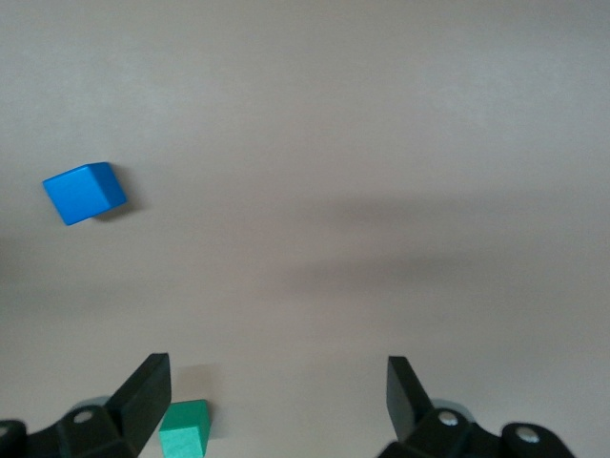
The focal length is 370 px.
> What's the depth of the green cube in this frame? No need to be exact.
18 in.
> How wide do my fingers need to spread to hold the blue block? No need to be exact.
3 in.
> Judging from the image, how far is the blue block @ (84, 191) from the green cube @ (184, 429)? No need to be exact.
12 in.
